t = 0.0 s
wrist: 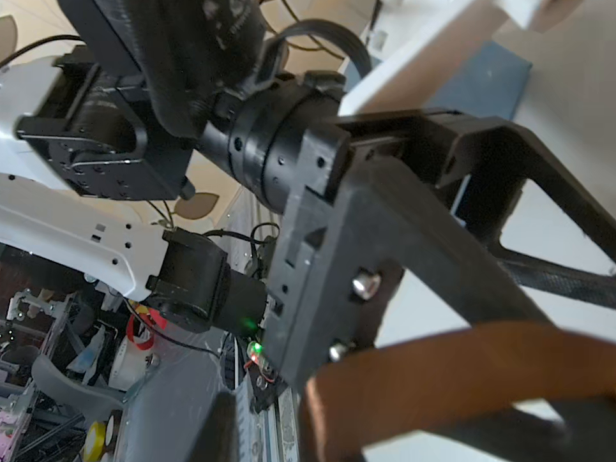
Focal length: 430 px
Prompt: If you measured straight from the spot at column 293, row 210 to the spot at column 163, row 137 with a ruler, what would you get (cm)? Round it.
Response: 12 cm.

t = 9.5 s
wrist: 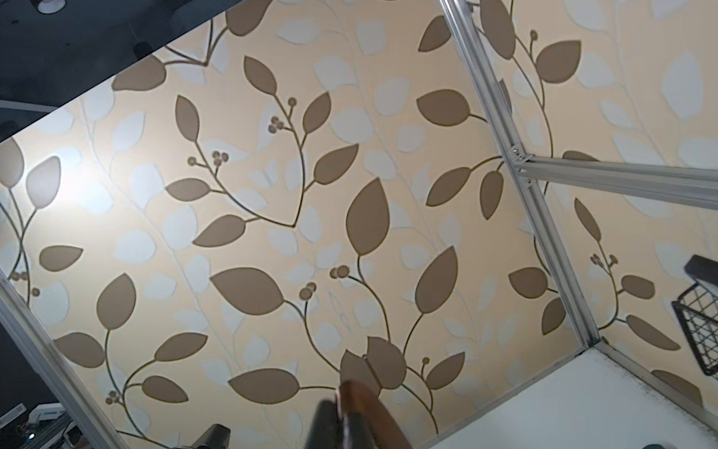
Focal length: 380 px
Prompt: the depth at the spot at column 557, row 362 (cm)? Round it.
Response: 93 cm.

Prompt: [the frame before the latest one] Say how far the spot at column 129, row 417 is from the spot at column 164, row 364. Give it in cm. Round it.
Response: 18 cm.

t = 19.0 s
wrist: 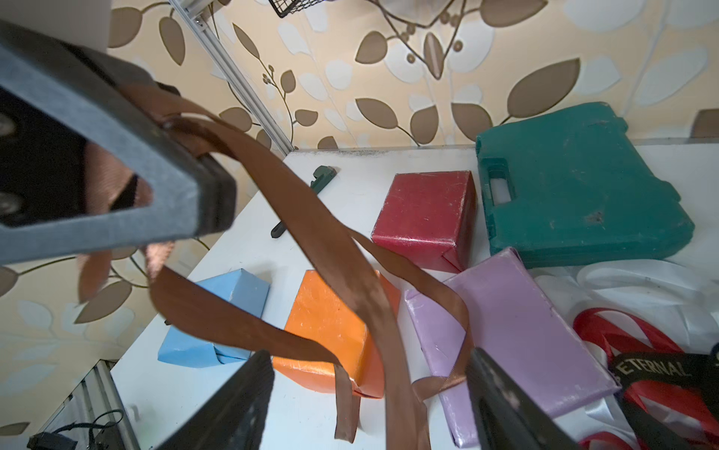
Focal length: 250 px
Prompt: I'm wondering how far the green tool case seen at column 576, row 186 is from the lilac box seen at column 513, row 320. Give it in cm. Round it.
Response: 20 cm.

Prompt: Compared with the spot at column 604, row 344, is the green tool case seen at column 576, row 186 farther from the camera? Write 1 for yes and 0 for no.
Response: 1

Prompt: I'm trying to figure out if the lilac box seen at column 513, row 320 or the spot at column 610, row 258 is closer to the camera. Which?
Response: The lilac box seen at column 513, row 320.

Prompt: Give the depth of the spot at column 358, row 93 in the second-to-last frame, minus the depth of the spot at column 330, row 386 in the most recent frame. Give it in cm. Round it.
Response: 43 cm.

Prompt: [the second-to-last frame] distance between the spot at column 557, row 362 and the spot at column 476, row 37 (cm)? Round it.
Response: 71 cm.

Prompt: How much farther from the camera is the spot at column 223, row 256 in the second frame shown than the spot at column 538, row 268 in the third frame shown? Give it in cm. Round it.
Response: 46 cm.

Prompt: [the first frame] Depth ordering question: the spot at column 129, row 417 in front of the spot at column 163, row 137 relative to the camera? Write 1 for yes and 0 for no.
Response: 0

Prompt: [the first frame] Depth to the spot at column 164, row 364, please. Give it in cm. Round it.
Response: 80 cm.

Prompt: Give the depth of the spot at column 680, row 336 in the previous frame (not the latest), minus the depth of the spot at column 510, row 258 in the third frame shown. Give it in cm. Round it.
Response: 38 cm.

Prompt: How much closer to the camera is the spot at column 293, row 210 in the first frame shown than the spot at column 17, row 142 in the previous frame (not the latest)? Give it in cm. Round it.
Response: 56 cm.

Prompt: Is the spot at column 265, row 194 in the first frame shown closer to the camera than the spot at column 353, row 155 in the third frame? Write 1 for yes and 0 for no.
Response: 1

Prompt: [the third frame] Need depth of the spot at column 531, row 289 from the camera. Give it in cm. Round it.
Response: 26 cm.

